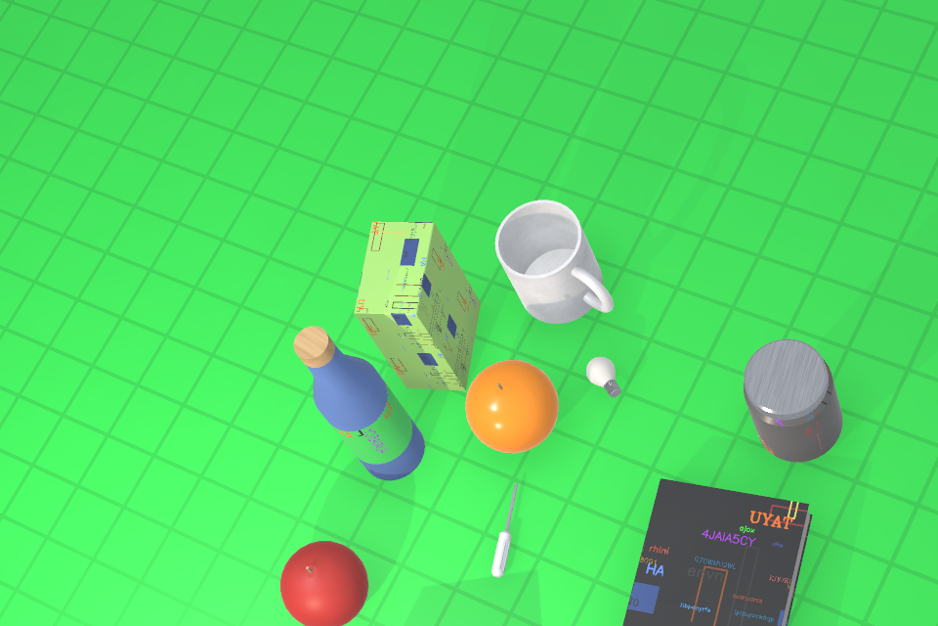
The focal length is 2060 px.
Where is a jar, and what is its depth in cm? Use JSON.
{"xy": [792, 400], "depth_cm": 168.6}
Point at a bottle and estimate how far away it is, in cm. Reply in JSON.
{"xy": [361, 407], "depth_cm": 174.3}
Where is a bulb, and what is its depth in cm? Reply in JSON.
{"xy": [603, 375], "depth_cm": 183.4}
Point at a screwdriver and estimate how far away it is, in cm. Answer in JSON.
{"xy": [503, 543], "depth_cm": 179.9}
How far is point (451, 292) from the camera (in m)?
1.840
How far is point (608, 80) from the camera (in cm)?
199.7
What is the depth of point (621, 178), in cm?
194.5
